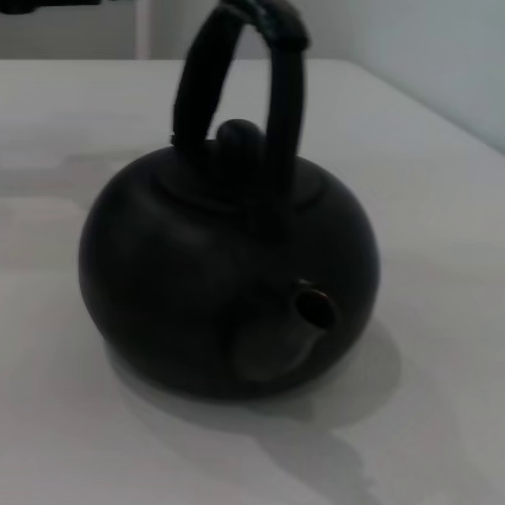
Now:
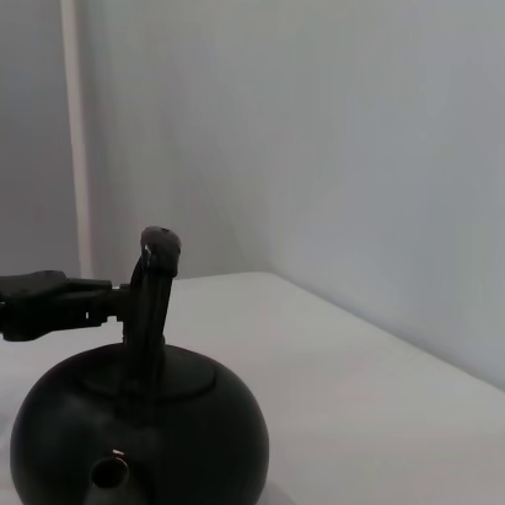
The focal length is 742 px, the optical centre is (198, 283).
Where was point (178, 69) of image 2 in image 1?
out of view
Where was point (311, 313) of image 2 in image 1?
[394, 113]
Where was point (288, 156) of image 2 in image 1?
out of view
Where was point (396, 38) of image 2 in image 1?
out of view
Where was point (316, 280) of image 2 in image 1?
[405, 75]
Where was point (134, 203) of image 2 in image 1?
out of view
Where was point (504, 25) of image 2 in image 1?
out of view
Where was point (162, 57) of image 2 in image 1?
out of view
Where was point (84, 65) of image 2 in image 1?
out of view
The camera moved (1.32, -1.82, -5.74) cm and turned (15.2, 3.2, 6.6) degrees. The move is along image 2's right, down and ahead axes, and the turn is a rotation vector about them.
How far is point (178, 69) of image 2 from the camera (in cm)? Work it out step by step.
In image 1: out of view, so can't triangulate
Depth ≈ 99.2 cm
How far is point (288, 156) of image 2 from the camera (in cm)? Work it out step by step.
In image 1: out of view, so can't triangulate
Depth ≈ 78.2 cm
